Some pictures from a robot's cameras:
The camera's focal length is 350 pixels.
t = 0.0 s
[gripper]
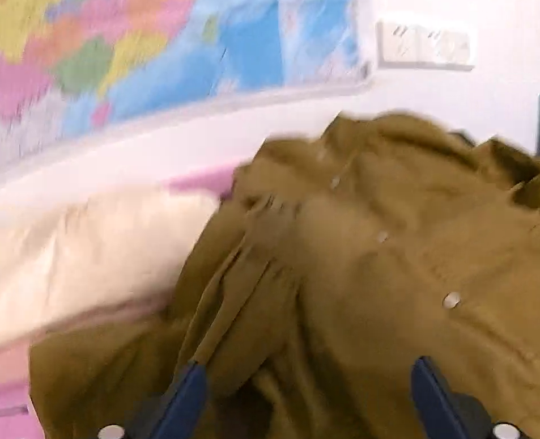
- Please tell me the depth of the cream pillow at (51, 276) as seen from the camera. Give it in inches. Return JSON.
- {"estimate_in": 11.5}
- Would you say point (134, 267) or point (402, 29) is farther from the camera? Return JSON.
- {"estimate": "point (402, 29)"}
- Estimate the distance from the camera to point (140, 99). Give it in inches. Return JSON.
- {"estimate_in": 17.5}
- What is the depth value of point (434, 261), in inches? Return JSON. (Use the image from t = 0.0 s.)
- {"estimate_in": 12.6}
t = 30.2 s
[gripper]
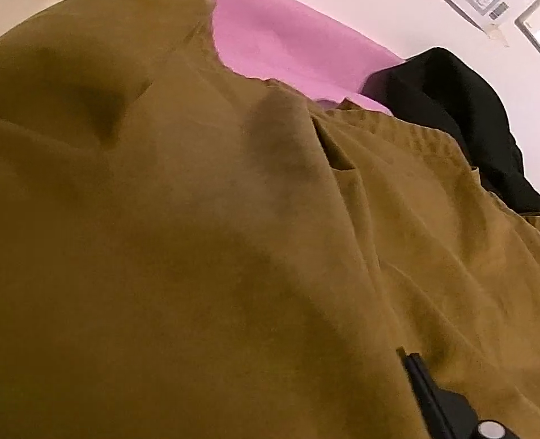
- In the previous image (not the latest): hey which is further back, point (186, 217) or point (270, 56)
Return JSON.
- {"estimate": "point (270, 56)"}
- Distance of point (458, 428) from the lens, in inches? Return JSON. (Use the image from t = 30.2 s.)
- {"estimate_in": 2.4}
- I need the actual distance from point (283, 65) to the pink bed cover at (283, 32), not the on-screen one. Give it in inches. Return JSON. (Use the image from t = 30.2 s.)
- {"estimate_in": 1.3}
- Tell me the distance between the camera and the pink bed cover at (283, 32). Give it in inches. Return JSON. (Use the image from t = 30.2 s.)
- {"estimate_in": 11.6}
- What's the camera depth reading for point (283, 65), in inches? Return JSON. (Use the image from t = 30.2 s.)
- {"estimate_in": 12.1}
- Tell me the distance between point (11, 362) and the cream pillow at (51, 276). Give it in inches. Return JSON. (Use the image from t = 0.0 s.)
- {"estimate_in": 3.8}
